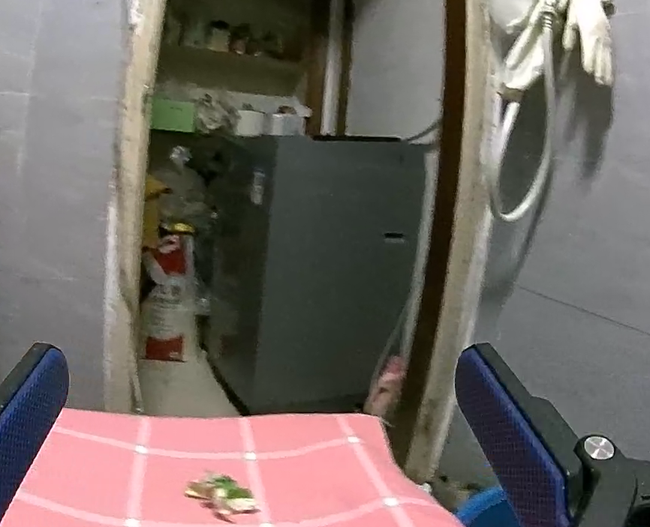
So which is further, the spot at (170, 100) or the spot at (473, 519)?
The spot at (170, 100)
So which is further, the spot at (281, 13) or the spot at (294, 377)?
The spot at (281, 13)
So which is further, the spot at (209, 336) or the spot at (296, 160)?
The spot at (209, 336)
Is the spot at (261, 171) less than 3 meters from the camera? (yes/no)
Yes
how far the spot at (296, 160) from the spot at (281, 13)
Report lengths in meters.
1.20 meters
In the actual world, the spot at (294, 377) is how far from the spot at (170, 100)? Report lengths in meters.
1.29 meters
